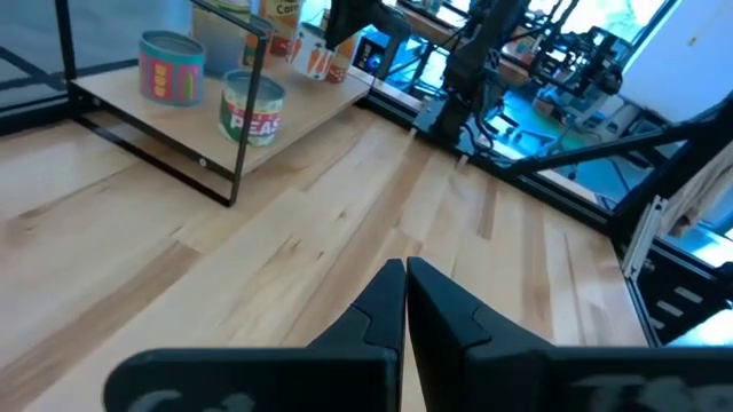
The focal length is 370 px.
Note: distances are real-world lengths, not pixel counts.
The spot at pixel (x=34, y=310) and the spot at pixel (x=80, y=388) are 6.8 cm apart.
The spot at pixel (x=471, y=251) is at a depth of 49.1 cm.
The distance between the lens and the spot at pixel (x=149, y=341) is 25.9 cm.
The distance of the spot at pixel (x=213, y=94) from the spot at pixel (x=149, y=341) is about 30.6 cm.
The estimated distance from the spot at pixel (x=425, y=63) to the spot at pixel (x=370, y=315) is 333.6 cm.
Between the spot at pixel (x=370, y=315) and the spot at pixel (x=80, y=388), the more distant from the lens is the spot at pixel (x=80, y=388).
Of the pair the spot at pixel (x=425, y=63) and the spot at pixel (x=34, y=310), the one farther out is the spot at pixel (x=425, y=63).
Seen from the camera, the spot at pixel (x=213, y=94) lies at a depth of 45.2 cm.
